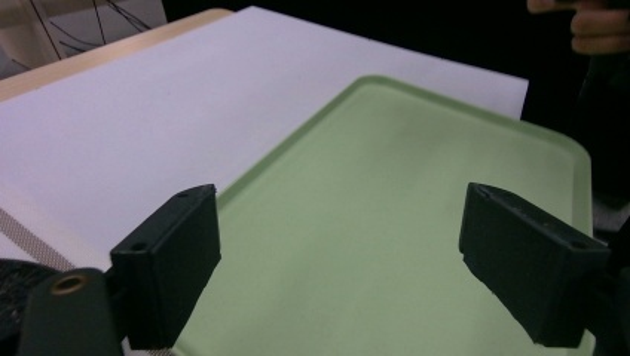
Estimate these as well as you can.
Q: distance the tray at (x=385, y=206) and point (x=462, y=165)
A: around 4.3 in
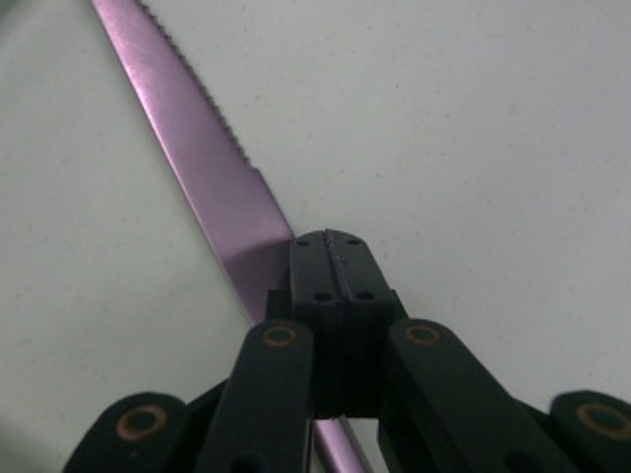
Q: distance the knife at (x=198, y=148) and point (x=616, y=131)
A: around 5.1 in
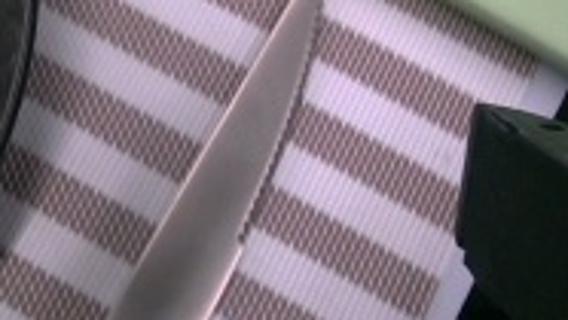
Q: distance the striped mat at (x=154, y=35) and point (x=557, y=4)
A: around 4.2 in
